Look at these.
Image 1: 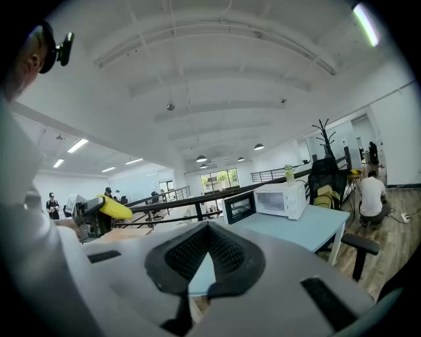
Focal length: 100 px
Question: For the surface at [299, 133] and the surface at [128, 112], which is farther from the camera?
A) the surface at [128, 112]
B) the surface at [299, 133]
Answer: B

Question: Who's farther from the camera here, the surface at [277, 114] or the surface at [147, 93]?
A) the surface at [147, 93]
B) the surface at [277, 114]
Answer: B

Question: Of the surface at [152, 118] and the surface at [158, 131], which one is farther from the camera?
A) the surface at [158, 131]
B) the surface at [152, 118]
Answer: A

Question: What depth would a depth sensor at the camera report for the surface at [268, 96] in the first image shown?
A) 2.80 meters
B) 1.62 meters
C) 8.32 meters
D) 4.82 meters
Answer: A

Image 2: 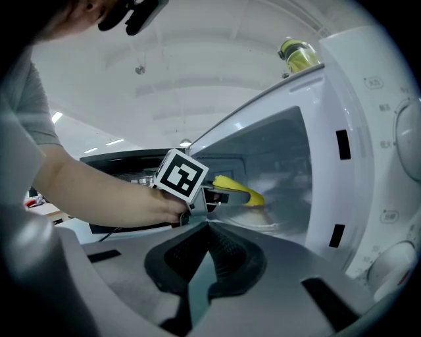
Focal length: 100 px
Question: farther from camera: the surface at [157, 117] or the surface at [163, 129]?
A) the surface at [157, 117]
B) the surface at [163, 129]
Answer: B

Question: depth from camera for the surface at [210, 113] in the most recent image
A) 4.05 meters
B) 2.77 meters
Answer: A

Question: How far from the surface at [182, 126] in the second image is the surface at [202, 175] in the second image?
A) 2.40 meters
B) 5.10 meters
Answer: B

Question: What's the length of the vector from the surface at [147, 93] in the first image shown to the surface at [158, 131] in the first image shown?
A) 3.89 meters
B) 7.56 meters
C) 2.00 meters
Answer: C

